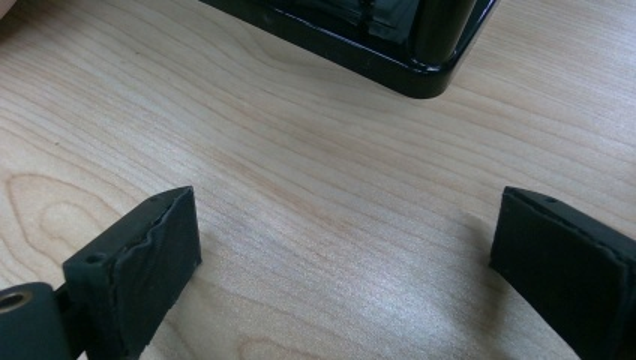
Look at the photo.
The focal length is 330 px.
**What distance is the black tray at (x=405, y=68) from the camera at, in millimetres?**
118 mm

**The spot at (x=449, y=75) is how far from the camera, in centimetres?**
12.1 cm

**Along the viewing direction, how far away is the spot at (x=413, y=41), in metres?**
0.114 m

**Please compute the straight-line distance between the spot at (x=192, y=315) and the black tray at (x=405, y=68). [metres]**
0.107 m

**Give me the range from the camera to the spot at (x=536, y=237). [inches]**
2.8 in

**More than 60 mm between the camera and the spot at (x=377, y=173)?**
yes

